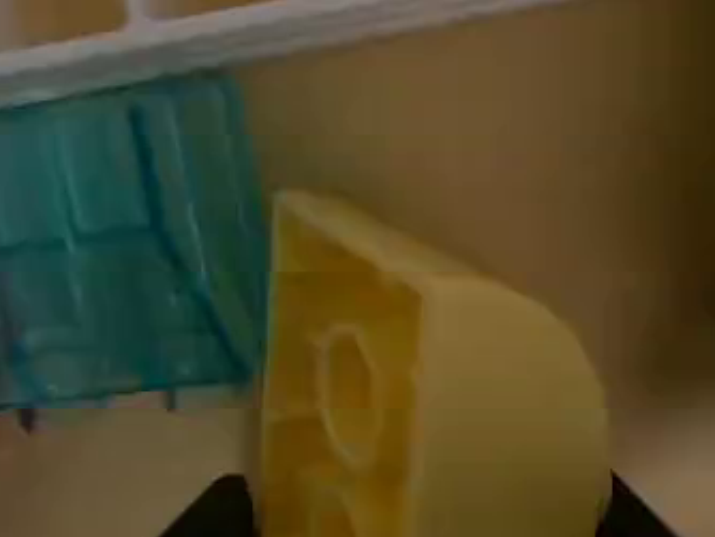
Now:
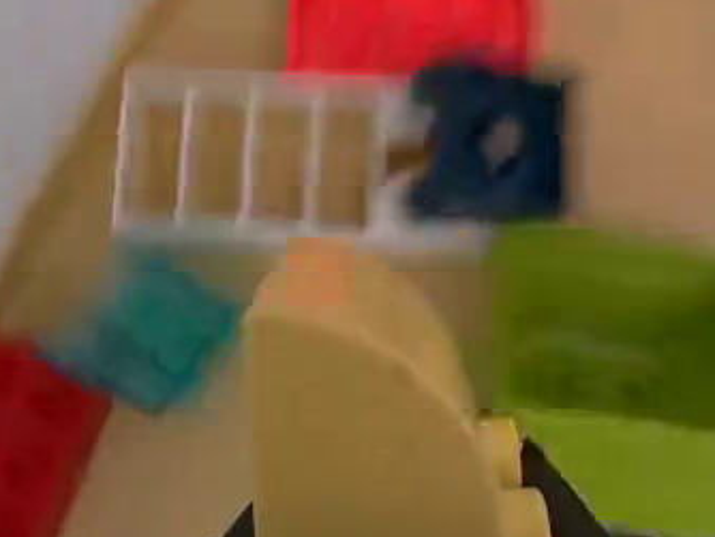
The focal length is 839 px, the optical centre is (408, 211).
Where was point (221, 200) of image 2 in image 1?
[87, 4]
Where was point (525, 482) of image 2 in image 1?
on the gripper
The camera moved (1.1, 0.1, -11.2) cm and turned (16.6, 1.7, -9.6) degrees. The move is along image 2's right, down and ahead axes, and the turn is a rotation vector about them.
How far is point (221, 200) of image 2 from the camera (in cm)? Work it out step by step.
Match in image 1: (87, 4)
Lens distortion: small
Corrected for the turn = (87, 4) rotated by (-16.6, -1.7, 9.6) degrees = (89, 198)
Disparity in x = 89 - 221 = -132 px
Pixels from centre = 89 - 408 = -319 px
Depth = (focal length * move right - pixels from centre * move ahead) / disparity = (839 * 1.1 - (-319) * (-11.2)) / (-132) = (922.9 - 3572.8) / (-132) = -2649.9 / (-132) = 20.1 cm
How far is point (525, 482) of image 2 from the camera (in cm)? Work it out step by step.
Match in image 1: it moves with the camera, so can't triangulate
Estimated depth ≈ 8.7 cm
